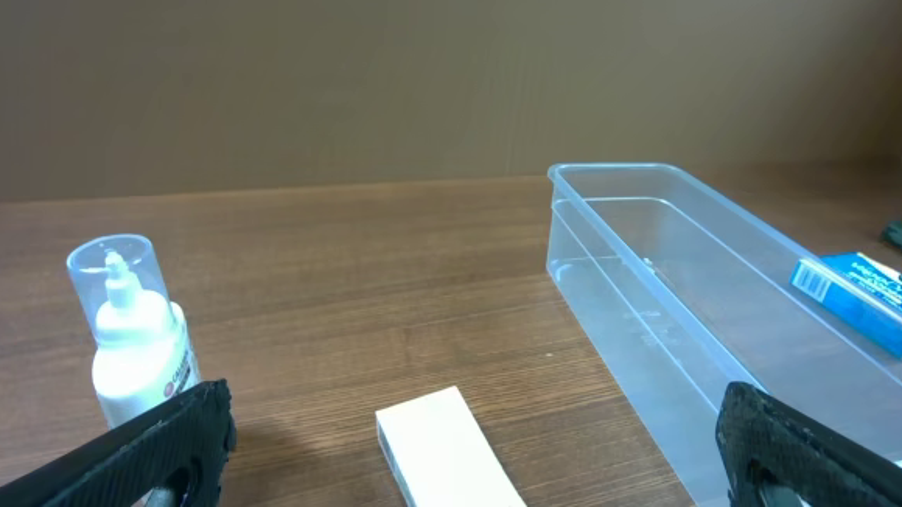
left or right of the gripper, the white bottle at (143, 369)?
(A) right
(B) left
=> (B) left
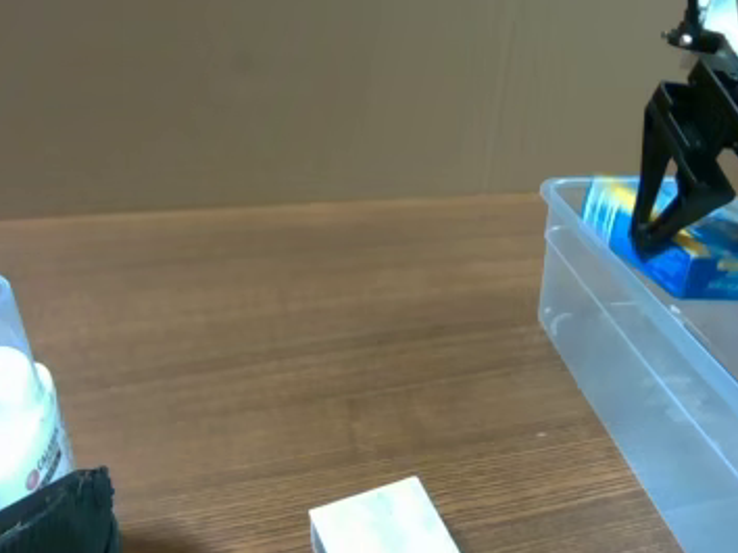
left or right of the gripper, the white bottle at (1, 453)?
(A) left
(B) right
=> (A) left
